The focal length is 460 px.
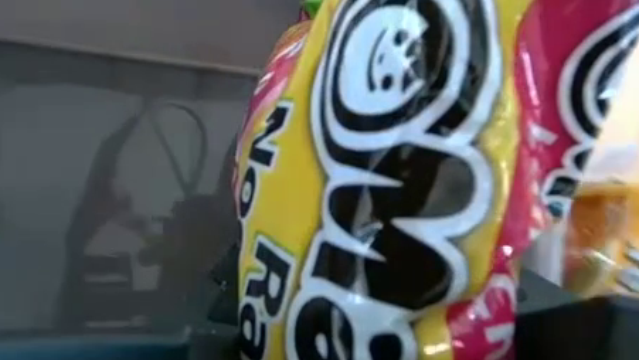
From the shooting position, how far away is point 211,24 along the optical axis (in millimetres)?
167

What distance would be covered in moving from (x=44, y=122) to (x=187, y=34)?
5.8 centimetres

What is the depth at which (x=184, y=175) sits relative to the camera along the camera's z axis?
0.159 m

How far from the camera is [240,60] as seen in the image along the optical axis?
0.550 feet

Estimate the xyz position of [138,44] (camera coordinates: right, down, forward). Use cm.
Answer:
(-6.5, -4.8, 15.9)

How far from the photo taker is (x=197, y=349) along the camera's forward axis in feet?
0.118

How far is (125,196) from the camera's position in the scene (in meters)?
0.153

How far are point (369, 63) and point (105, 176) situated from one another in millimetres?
124

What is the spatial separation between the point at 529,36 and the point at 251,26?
5.29 inches

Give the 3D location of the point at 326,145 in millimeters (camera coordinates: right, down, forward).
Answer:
(1, -5, 61)

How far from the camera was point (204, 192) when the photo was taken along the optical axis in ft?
0.523

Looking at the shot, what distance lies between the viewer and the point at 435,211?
0.178 ft

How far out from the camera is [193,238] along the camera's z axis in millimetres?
156

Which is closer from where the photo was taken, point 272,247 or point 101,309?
point 272,247

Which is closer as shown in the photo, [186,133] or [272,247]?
[272,247]

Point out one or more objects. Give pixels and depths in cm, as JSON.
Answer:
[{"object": "green-and-pink noodle packet", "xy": [430, 162], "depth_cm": 5.5}]
